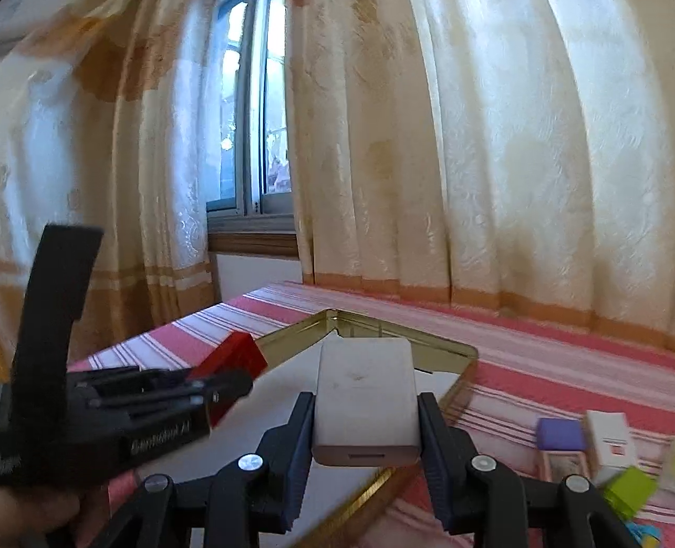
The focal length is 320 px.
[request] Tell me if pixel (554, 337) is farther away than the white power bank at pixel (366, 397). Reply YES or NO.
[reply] YES.
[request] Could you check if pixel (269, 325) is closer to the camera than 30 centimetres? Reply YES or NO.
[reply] NO.
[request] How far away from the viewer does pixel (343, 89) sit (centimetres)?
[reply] Around 53.2 centimetres.
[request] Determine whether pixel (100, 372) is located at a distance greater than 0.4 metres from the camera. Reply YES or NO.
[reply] NO.
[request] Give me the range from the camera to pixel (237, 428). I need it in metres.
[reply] Around 0.251 metres.
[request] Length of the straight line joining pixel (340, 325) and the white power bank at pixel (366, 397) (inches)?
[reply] Around 11.7 inches.
